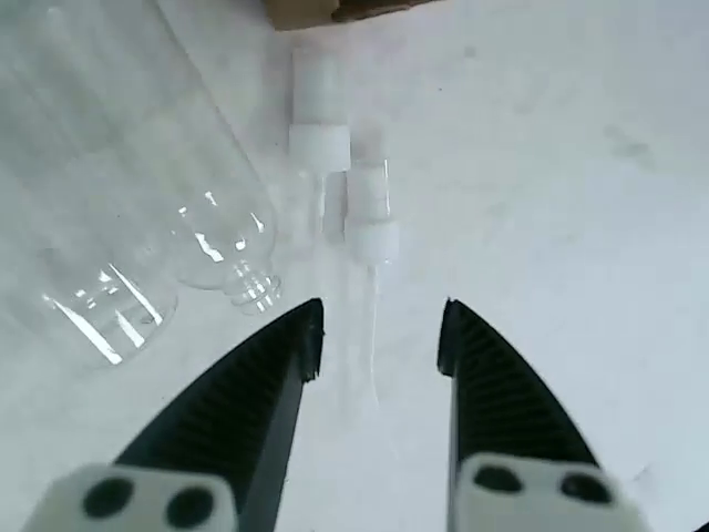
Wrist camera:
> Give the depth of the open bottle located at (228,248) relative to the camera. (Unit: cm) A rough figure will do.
Roughly 20 cm
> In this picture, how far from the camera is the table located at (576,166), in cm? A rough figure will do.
Roughly 25 cm
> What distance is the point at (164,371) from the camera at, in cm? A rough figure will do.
Roughly 20 cm
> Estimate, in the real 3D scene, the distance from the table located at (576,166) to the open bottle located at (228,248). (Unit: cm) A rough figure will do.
Roughly 18 cm
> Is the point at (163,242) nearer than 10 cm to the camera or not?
No
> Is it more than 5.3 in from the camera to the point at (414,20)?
Yes
